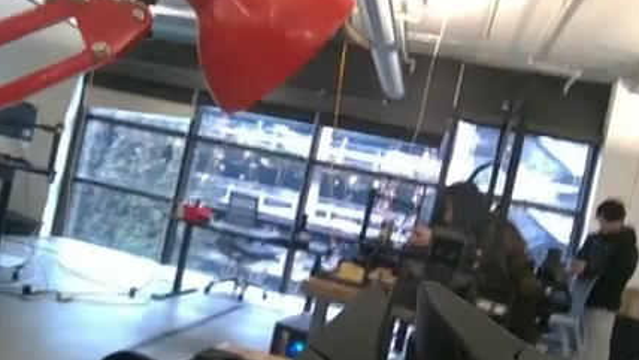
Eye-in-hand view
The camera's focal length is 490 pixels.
Can you see whether the spot at (560, 127) or the spot at (132, 232) is farther from the camera?
The spot at (132, 232)
Can you see whether the spot at (239, 184) or the spot at (614, 159) is farther from the camera?
The spot at (239, 184)
What's the distance between the spot at (239, 184) and the spot at (282, 202)? (Unit: centimeters)
52 centimetres
Tell me the distance between the camera and the spot at (282, 202). (Unit: centimeters)
518 centimetres
